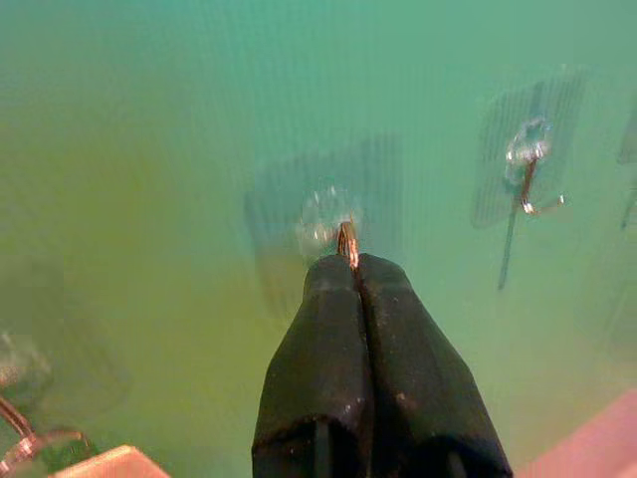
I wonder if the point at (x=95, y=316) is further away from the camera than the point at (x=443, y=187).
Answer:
no
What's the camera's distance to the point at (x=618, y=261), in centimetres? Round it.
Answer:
25 centimetres
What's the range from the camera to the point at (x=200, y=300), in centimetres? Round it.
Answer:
13 centimetres
